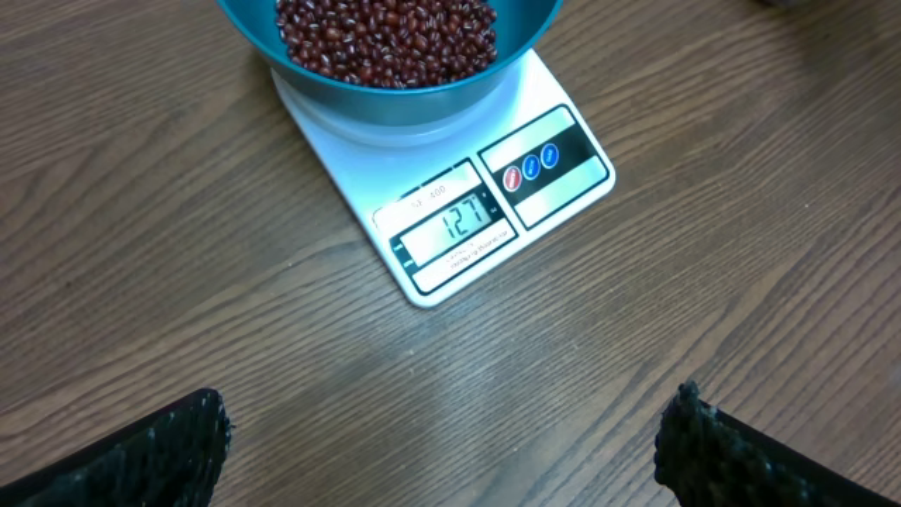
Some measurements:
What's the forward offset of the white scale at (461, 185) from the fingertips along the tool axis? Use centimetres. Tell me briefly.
It's 18.8 centimetres.

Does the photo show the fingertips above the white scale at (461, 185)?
No.

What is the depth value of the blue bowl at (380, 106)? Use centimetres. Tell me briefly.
That's 20.3 centimetres.

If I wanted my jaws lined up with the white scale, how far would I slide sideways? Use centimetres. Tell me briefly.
Probably 0.5 centimetres to the right.

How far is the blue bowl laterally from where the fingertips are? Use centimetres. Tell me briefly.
I'd say 3.1 centimetres to the left.

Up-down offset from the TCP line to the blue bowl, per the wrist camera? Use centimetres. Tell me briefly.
Nudge it 4.2 centimetres up.

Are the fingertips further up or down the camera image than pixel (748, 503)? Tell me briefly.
In the camera image, the fingertips appear further up.

